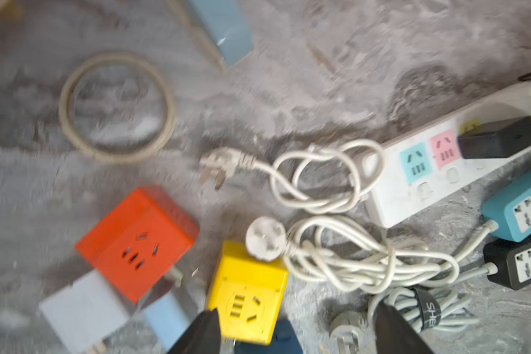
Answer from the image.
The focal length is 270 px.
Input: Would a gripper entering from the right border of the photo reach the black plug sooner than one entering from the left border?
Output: yes
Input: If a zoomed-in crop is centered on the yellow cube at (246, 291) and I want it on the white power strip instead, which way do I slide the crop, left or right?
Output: right
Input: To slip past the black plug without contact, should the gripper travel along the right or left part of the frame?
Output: left
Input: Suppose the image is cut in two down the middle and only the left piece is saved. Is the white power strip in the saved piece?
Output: no
